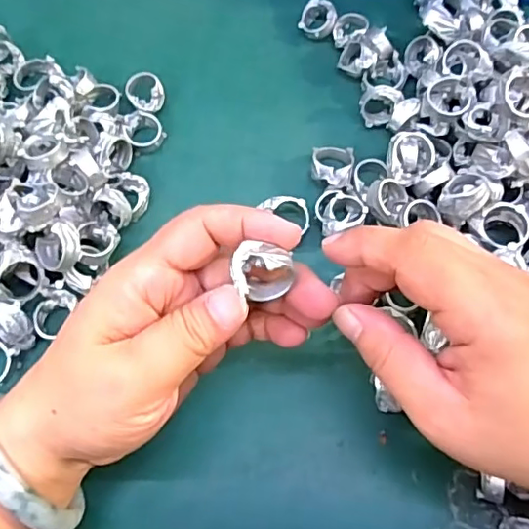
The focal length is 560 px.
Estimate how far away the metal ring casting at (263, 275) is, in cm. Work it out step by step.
Endpoints: (229, 272), (296, 272)
Real size ≈ 2.6 cm
Size in pixels = 296 − 229 = 67 px
Depth = focal length × real size ÷ size in pixels = 560 × 2.6 ÷ 67 = 21.7 cm
